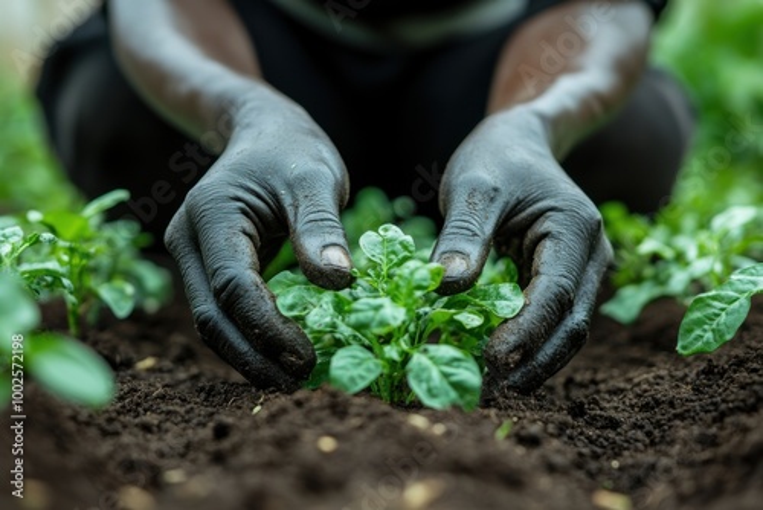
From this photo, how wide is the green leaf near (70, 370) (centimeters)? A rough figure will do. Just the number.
3
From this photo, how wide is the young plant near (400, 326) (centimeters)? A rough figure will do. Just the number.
12
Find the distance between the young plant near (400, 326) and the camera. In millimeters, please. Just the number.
806
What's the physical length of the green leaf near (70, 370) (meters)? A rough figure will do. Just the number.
0.05
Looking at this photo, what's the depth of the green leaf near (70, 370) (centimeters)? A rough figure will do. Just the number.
64
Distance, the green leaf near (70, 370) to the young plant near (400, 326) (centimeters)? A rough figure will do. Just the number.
23
